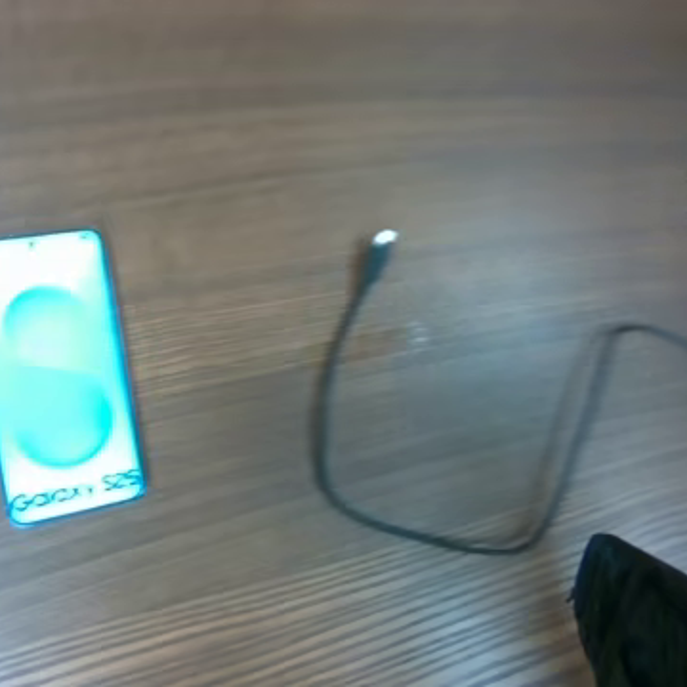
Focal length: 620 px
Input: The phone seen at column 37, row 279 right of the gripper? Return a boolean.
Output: false
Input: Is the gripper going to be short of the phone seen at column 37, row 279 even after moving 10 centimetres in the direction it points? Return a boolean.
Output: true
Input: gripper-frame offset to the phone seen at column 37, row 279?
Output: 12.5 centimetres left / 3.5 centimetres down / 22.3 centimetres forward
